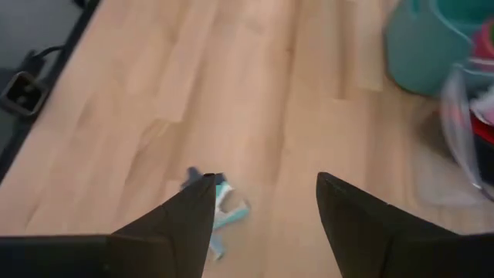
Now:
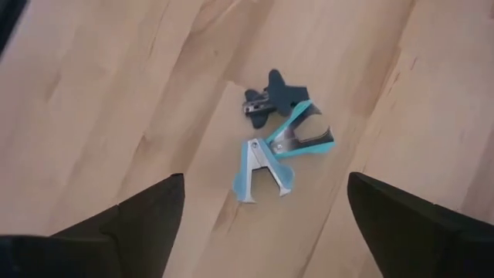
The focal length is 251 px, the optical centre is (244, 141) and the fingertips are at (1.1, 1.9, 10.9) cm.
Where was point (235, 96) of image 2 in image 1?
[173, 189]
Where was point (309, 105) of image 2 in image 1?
[228, 185]
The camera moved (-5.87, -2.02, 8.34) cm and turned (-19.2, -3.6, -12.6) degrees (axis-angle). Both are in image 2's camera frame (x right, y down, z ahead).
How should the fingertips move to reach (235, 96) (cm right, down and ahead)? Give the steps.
Same point in image 1: (173, 189)
Lens distortion: small
With the camera's turn undone = (173, 189) rotated by (19.2, 3.6, 12.6) degrees = (190, 90)
Shift in x = 190 - 235 = -45 px
Pixels from centre = 190 - 244 = -54 px
Depth = (focal length * move right - pixels from centre * move ahead) / shift = (251 * (-5.87) - (-54) * 8.34) / (-45) = (-1473.37 - (-450.36)) / (-45) = -1023.01 / (-45) = 22.7 cm
Right of the camera = (x - centre x) * depth / focal length = (235 - 244) * 22.7 / 251 = -0.8 cm
Down from the camera = (y - centre y) * depth / focal length = (96 - 141) * 22.7 / 251 = -4.1 cm
Offset = (right, down, depth) - fingertips = (-0.8, -4.1, 22.7) - (1.1, 1.9, 10.9) = (-1.9, -6.0, 11.8) cm
If I closed now, would that point be between the fingertips? no
